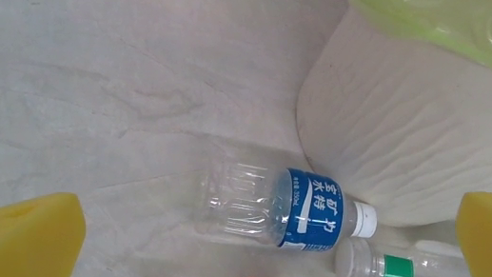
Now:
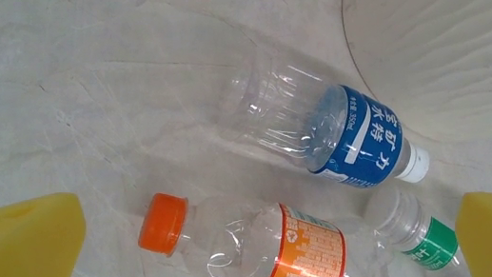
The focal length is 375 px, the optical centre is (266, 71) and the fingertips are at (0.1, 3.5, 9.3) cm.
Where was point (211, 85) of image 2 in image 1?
[187, 188]
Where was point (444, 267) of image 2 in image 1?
out of view
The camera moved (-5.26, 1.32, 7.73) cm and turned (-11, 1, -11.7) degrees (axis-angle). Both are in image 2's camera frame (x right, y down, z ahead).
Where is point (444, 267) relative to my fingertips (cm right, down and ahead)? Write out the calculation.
Match in image 1: out of view, so can't triangulate
Estimated depth: about 27.0 cm
Right of the camera: about 13.0 cm
Down from the camera: about 14.3 cm
Offset = (right, down, depth) - fingertips = (13.0, 14.3, 27.0) - (0.1, 3.5, 9.3) = (12.9, 10.8, 17.7) cm
If I closed now, would that point be between the fingertips? no
